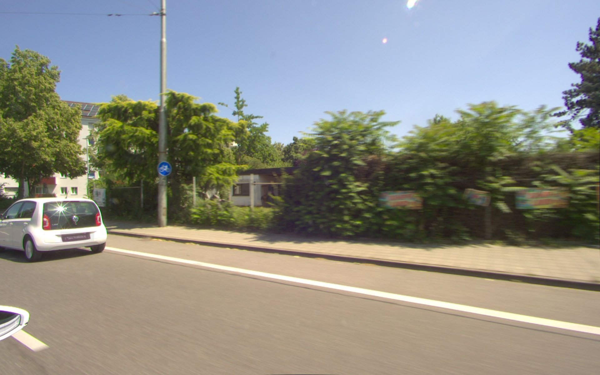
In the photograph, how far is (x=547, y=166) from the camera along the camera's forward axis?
8438 mm

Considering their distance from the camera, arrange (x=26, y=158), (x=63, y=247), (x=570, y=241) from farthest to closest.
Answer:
(x=26, y=158) → (x=570, y=241) → (x=63, y=247)

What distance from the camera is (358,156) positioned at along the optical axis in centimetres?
994

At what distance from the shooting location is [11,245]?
7.87 metres

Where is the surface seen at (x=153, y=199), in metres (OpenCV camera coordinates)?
(-8.52, 0.34, 17.75)

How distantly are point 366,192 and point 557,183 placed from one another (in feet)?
16.6

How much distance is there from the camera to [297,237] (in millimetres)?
10161

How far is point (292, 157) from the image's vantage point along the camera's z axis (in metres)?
48.5

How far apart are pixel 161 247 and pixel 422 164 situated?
8.08 meters

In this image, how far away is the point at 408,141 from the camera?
9.15 metres

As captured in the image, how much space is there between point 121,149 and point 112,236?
904cm

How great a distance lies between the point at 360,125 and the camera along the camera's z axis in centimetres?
957

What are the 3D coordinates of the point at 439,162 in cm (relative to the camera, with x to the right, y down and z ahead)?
(410, -86, 902)

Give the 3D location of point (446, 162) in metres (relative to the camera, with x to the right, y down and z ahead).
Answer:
(4.36, -0.88, 9.13)

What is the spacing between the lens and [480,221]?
29.4 ft

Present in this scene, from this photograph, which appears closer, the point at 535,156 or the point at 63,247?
the point at 63,247

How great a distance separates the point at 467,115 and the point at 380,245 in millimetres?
4450

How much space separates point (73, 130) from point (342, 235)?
128 feet

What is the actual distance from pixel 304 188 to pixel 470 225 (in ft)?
16.9

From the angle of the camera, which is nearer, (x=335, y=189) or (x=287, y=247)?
(x=287, y=247)

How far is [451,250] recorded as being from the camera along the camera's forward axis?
25.7 feet

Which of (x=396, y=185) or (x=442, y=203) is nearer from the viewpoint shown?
(x=442, y=203)

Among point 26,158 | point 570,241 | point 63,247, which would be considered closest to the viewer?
point 63,247
